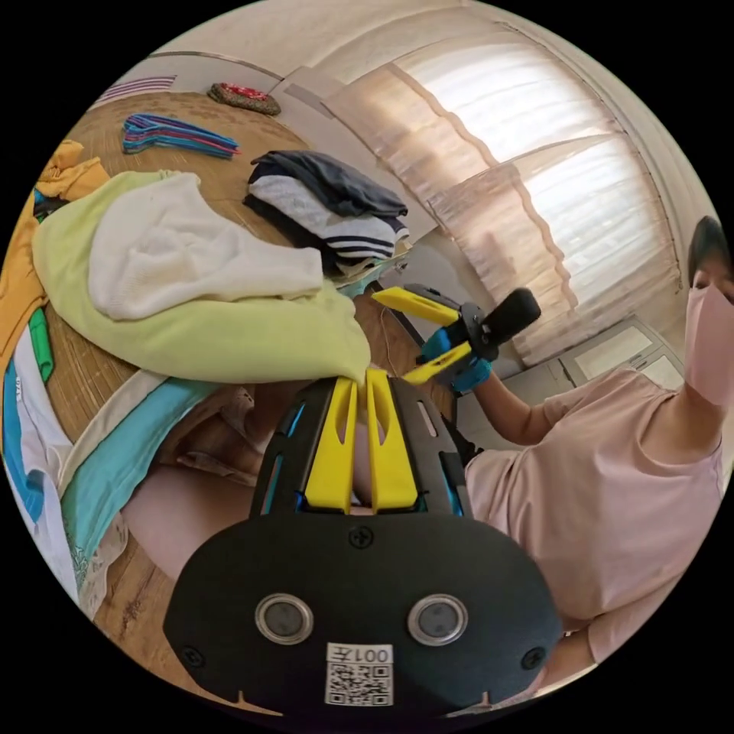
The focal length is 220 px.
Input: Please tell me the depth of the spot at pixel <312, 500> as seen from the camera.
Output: The camera is 2.4 inches from the spot at pixel <312, 500>.
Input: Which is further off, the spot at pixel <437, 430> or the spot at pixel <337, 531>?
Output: The spot at pixel <437, 430> is farther.
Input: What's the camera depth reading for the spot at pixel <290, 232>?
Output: The camera is 14.7 inches from the spot at pixel <290, 232>.
